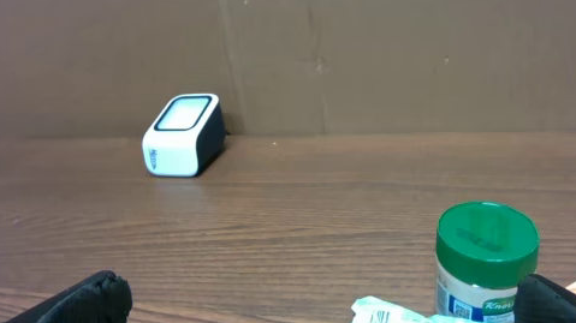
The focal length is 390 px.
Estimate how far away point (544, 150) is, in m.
0.52
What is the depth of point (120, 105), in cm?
73.4
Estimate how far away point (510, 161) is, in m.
0.51
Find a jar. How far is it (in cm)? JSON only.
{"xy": [486, 250], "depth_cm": 24.5}
